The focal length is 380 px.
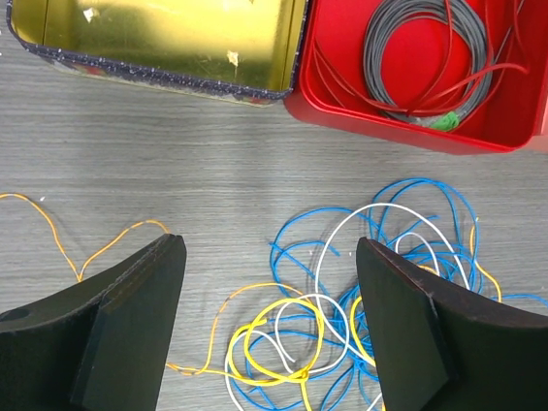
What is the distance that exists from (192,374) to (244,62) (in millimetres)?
244

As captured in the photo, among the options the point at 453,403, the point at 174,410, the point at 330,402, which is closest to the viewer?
the point at 453,403

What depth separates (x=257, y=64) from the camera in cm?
28.5

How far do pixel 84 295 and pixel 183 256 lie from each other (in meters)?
0.064

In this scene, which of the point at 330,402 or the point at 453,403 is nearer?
the point at 453,403

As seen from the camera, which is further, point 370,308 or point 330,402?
point 330,402

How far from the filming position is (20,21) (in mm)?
218

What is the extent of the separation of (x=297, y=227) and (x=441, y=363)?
0.767 feet

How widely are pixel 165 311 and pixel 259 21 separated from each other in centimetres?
23.5

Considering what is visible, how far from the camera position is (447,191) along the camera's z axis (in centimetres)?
33.2

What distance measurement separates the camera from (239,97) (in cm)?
26.8

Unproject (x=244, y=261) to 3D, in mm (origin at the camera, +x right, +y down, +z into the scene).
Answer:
(-23, 44, 301)

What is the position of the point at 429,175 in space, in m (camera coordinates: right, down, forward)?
(0.134, -0.026, 0.327)

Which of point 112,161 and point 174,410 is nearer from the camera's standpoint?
point 112,161

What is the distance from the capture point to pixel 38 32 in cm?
24.3

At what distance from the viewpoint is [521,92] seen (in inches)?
11.60

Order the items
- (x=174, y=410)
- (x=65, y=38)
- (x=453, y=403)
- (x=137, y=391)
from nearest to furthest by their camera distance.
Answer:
(x=453, y=403)
(x=137, y=391)
(x=65, y=38)
(x=174, y=410)

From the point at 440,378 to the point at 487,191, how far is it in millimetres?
314

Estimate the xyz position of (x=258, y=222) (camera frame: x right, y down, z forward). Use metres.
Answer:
(-0.012, 0.013, 0.301)

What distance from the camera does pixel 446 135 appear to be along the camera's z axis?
266 millimetres

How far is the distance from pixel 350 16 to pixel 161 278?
0.881 ft

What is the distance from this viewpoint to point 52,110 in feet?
0.868

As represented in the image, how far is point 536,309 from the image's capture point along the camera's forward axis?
362mm
